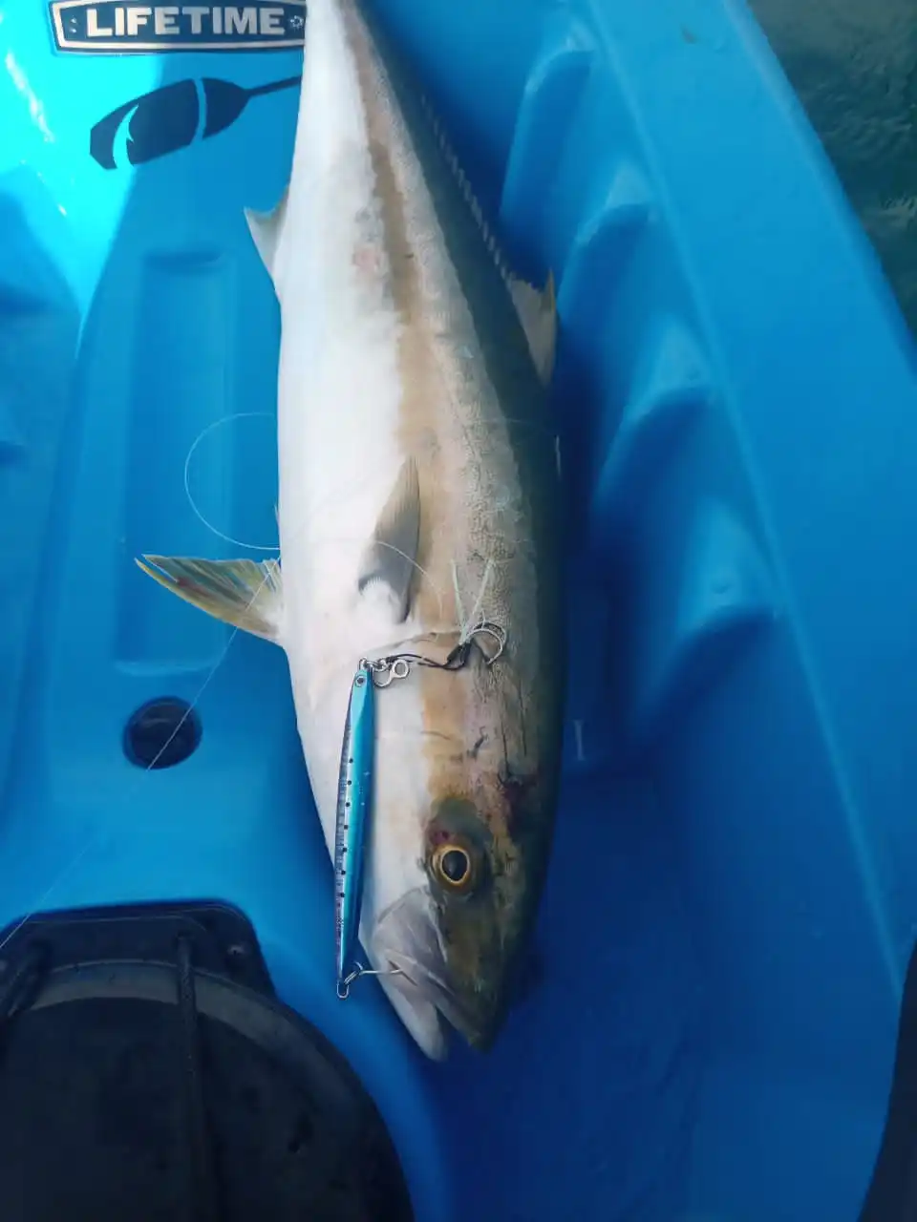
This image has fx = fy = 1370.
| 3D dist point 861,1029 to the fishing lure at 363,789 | 21.8 cm |
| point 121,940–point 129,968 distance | 1.8 cm |
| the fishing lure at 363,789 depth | 56.8 cm |
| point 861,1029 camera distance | 53.3 cm |
